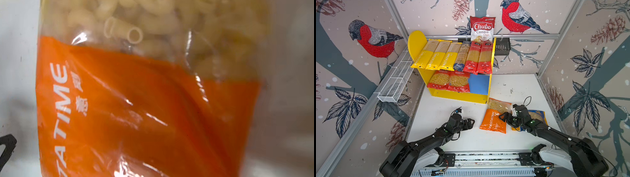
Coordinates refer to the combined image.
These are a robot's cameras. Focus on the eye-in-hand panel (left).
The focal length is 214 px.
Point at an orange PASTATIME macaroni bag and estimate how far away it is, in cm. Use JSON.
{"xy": [126, 113], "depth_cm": 11.0}
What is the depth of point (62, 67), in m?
0.13
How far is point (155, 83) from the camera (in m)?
0.11
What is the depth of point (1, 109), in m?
0.37
